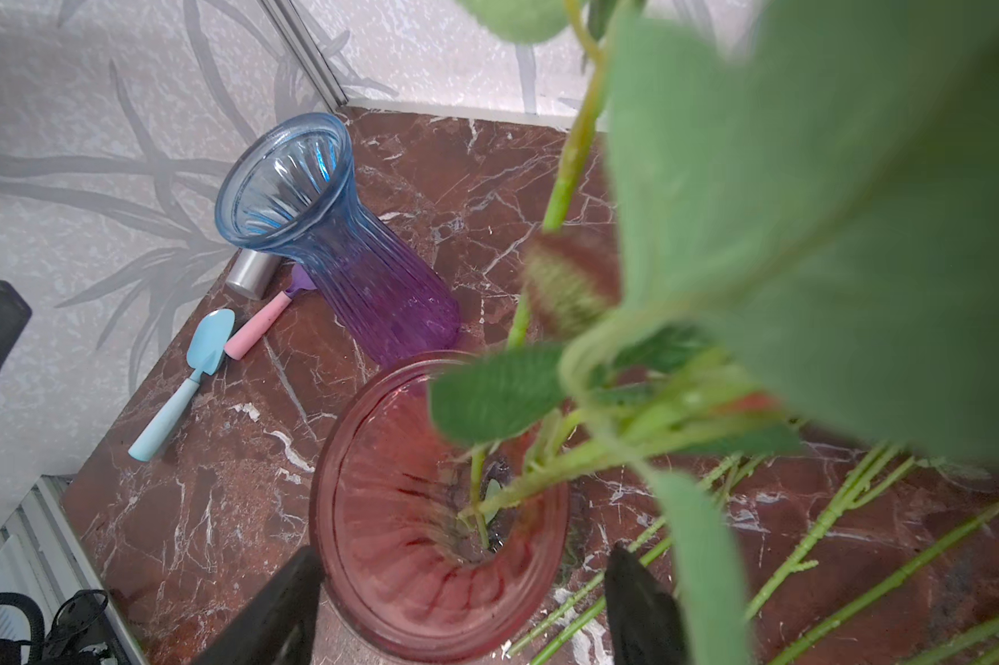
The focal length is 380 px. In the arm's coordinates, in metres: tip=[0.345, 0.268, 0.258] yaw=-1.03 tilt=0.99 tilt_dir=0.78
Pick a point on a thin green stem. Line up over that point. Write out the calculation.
Thin green stem: at (795, 646)
Spot straight below the gripper: (567, 563)
Offset right in the image: about 0.136 m
Offset up in the image: about -0.042 m
Image right, in the arm's axes = (cos(yaw), sin(yaw)) = (cos(-1.03), sin(-1.03)) = (0.515, -0.857)
Image up, in the arm's axes = (-sin(yaw), cos(yaw)) = (0.857, 0.515)
Move = offset right * image right + offset up * image up = 0.136 * (0.515, -0.857) + (-0.042) * (0.857, 0.515) = (0.034, -0.138) m
New position = tip + move = (0.345, 0.268) + (0.034, -0.138) = (0.379, 0.130) m
Distance to move = sqrt(0.034^2 + (-0.138)^2) = 0.142 m
Lined up to begin with (within 0.02 m)? 0.142 >= 0.02, so no
